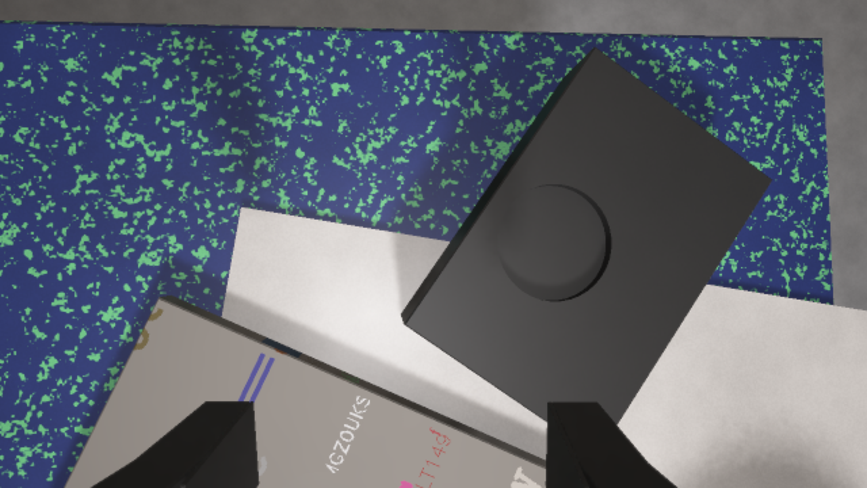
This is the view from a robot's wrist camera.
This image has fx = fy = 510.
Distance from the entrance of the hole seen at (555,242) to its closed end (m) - 0.004 metres
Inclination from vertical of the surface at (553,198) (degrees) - 90°
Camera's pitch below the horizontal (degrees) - 84°
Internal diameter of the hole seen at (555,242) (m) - 0.035 metres
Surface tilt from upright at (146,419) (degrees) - 90°
